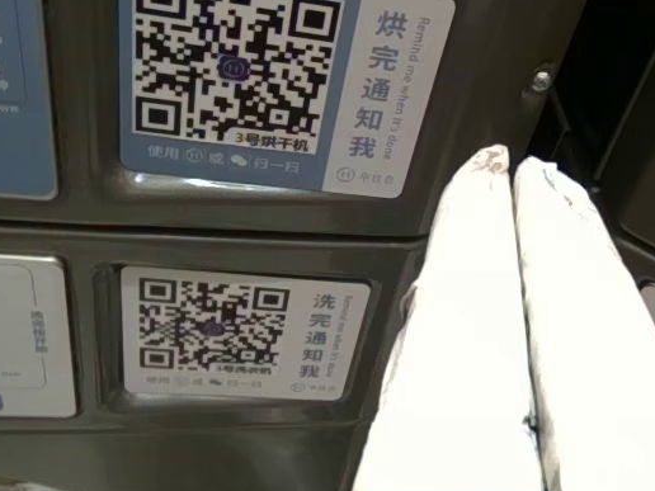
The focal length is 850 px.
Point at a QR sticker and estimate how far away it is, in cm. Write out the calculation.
Location: (234, 37)
Edge pixels: (135, 49), (330, 76)
Size in pixels = √((330 - 135)² + (76 - 49)²) = 197 px
Physical size ≈ 6.0 cm
Distance from the camera = focal length × physical size / size in pixels = 850 × 6.0 / 197 = 25.9 cm
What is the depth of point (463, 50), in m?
0.274
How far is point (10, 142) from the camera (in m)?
0.268
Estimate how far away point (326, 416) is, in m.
0.418
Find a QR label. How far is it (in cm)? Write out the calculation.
Location: (234, 335)
Edge pixels: (124, 330), (355, 345)
Size in pixels = √((355 - 124)² + (345 - 330)²) = 231 px
Physical size ≈ 9.8 cm
Distance from the camera = focal length × physical size / size in pixels = 850 × 9.8 / 231 = 36.1 cm
